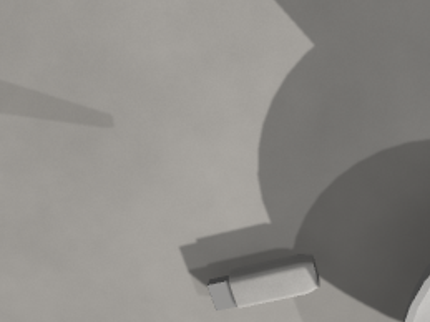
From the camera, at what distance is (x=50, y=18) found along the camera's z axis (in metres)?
0.197

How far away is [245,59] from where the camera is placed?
0.186m

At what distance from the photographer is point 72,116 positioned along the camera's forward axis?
0.206 meters

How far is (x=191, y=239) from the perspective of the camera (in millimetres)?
212

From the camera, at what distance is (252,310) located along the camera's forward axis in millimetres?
217

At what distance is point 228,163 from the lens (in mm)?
199

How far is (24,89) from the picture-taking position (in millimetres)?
207

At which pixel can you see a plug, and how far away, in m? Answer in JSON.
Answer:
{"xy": [265, 283], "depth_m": 0.198}

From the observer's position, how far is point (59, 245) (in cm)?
22.5
